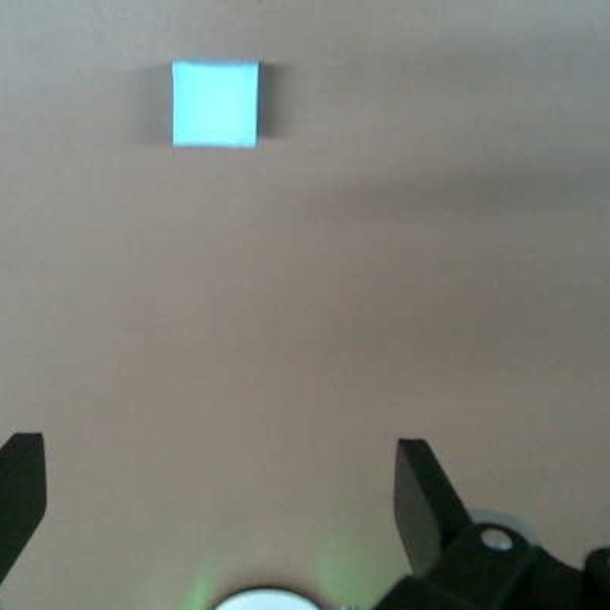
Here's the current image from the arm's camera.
Q1. Is the blue block right of the gripper or left of it?
A1. left

Q2. How far does the hand have to reach forward to get level with the blue block? (Unit: inches)
A2. about 11.1 inches

Q3. Which direction along the image's vertical axis must the gripper shift to point at the blue block?
A3. up

